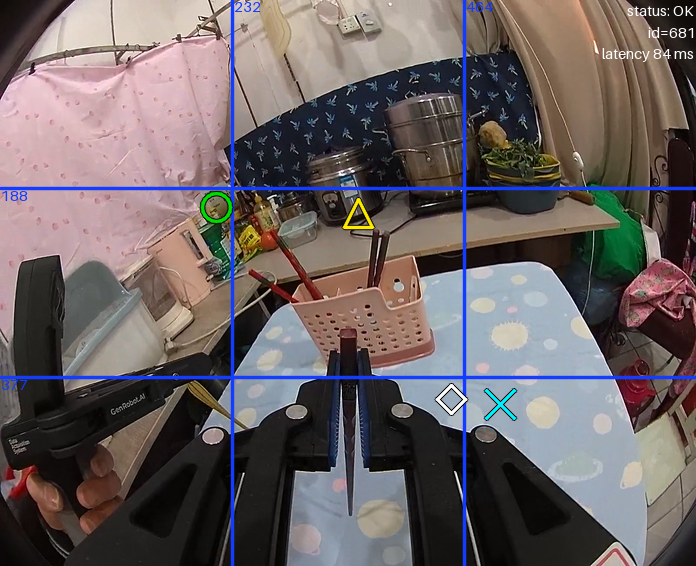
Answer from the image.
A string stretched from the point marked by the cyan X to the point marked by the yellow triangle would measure 796 millimetres.
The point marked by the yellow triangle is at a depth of 937 millimetres.
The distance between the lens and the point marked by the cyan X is 285 millimetres.
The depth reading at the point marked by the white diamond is 324 millimetres.
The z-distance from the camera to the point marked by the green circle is 1108 millimetres.
